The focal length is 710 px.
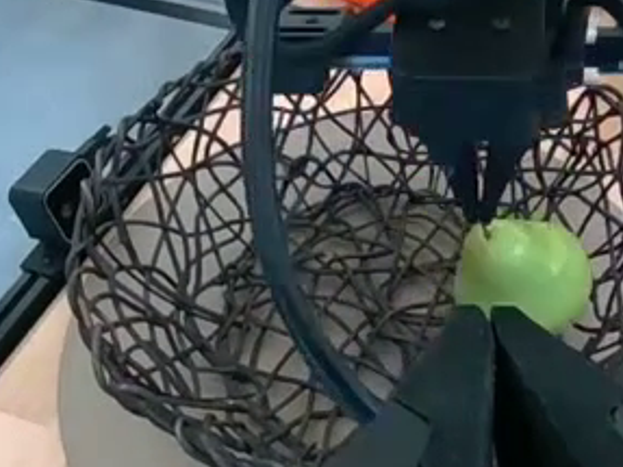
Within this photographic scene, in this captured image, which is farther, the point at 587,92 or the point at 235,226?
the point at 235,226

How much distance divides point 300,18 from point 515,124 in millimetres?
103

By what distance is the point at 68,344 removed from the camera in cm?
45.4

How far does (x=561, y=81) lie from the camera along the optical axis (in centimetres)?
26.3

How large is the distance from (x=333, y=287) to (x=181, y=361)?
0.104 m

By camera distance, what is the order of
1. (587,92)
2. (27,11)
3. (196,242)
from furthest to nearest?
(27,11)
(196,242)
(587,92)

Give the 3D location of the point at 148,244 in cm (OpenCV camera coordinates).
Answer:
(-10.5, 0.7, 49.1)

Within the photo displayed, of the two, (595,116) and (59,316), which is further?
(59,316)

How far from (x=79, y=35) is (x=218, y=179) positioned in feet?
6.338

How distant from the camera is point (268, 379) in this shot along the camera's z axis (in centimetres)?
41.6

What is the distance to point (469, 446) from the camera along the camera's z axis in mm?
62

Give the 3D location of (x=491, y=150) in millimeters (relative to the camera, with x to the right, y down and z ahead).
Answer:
(79, -36, 298)

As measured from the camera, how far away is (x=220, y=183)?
47.5 cm

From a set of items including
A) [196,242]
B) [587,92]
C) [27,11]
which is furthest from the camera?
[27,11]

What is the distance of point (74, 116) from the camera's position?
194.5 cm

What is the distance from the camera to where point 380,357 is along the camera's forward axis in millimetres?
417

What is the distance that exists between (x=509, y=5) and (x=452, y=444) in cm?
20.8

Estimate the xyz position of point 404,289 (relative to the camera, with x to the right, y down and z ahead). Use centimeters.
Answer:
(6.1, 3.6, 44.8)

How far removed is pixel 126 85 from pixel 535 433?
2067mm

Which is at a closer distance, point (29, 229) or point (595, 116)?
point (595, 116)

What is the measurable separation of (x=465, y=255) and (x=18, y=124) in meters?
1.801

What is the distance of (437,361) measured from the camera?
0.081m

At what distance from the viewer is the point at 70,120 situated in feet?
6.364
